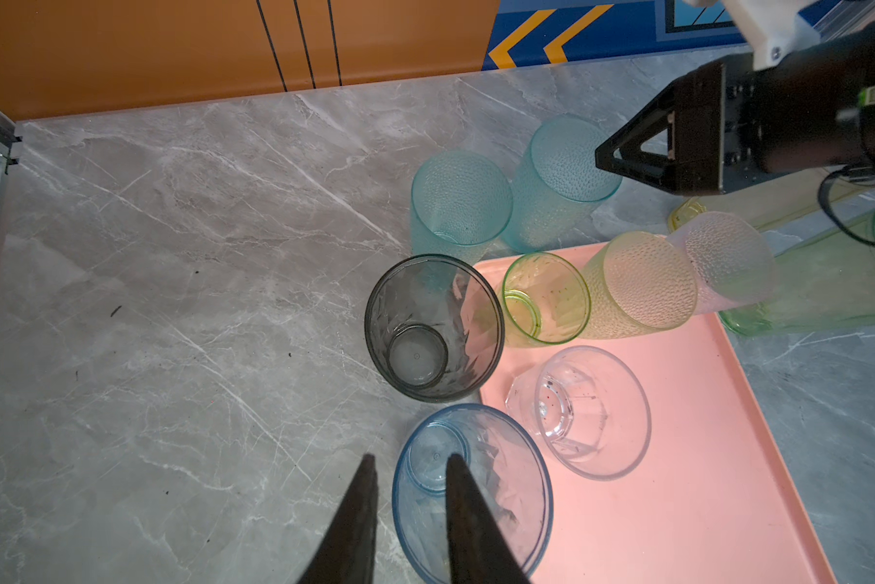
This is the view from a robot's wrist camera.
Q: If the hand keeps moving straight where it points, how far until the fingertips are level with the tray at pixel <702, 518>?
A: The tray at pixel <702, 518>: 11.3 cm.
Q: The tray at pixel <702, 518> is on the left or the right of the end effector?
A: For the tray at pixel <702, 518>, it's right.
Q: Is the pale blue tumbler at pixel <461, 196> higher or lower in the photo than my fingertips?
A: The pale blue tumbler at pixel <461, 196> is higher in the photo.
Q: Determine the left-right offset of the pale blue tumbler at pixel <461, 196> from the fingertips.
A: About 3.6 cm right, I think.
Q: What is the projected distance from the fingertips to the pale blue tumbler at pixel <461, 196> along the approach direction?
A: About 19.0 cm.
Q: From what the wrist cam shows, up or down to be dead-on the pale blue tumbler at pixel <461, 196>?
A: Move up in the image.
